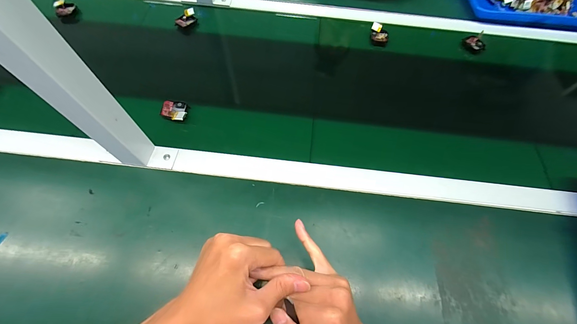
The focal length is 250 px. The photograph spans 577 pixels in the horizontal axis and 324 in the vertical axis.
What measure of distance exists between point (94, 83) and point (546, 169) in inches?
27.26

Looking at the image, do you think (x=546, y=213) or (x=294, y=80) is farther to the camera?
(x=294, y=80)

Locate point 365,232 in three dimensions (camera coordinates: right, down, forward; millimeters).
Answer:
(114, 104, 366)

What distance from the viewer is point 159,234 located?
1.157 feet

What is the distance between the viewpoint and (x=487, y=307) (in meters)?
0.330

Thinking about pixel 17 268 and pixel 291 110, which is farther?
pixel 291 110

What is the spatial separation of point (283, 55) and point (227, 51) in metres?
0.453

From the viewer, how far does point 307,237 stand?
302 mm

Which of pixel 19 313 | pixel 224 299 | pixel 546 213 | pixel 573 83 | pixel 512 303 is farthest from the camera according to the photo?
pixel 573 83

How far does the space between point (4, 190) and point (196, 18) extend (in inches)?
18.70

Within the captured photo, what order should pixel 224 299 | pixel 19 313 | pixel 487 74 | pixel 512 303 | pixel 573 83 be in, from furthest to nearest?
1. pixel 573 83
2. pixel 487 74
3. pixel 512 303
4. pixel 19 313
5. pixel 224 299

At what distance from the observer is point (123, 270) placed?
0.330m

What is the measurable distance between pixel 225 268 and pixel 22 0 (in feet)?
0.922

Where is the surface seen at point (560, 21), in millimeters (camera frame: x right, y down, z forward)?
(661, -342, 601)

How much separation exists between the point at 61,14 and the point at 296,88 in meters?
0.885

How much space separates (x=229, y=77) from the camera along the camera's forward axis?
82.0cm

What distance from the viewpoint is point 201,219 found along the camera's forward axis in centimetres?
36.7

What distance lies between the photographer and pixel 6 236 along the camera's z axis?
0.345 meters

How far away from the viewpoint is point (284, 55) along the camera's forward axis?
1.133 m

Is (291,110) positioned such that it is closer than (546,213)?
No

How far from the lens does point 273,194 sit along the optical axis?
15.21 inches

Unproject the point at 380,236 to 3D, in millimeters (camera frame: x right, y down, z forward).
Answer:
(135, 110, 363)

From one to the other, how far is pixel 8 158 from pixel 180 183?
287 millimetres
